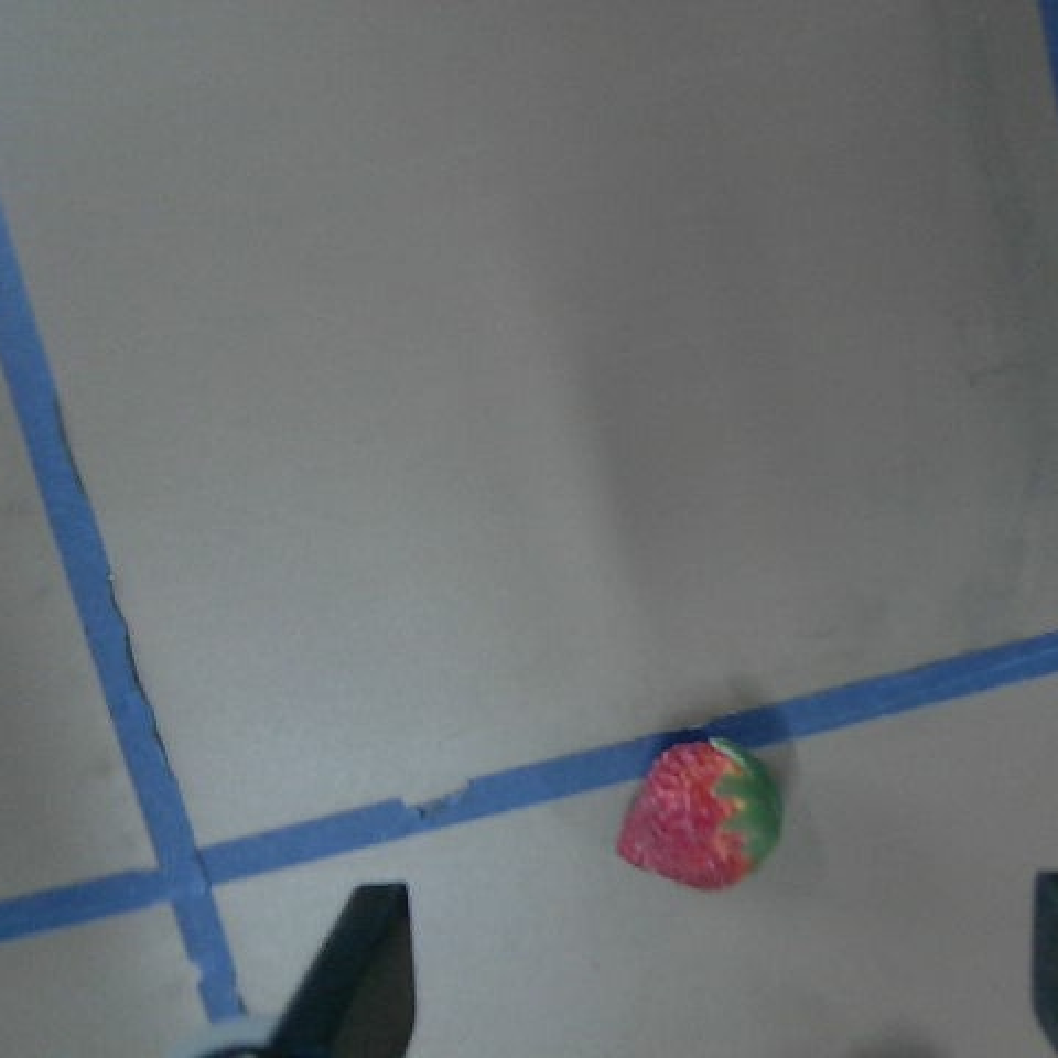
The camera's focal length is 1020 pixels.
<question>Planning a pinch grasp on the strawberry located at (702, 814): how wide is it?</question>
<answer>3.2 cm</answer>
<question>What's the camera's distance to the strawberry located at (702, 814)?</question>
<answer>21.9 cm</answer>
